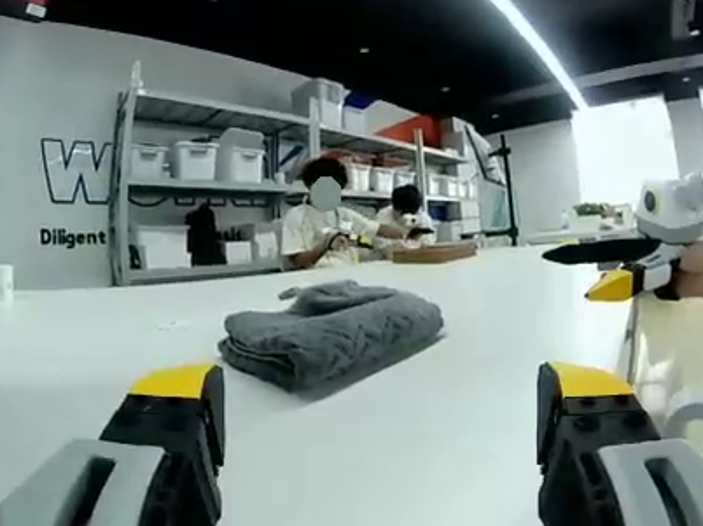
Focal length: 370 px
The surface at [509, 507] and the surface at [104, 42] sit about 329 centimetres from each other.
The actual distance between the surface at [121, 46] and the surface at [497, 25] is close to 336 centimetres.
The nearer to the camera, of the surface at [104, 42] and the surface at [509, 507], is the surface at [509, 507].
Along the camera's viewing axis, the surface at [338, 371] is 34 centimetres out.
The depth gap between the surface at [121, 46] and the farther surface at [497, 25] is 62 centimetres.
